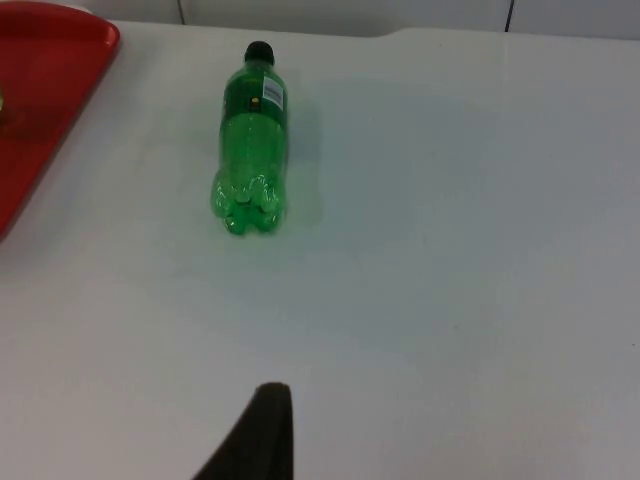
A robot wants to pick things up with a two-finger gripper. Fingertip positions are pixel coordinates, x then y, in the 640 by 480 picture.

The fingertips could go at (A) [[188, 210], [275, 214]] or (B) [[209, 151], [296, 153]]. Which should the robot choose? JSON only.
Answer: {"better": "B", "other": "slips"}

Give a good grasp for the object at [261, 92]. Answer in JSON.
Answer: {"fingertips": [[209, 145], [298, 145]]}

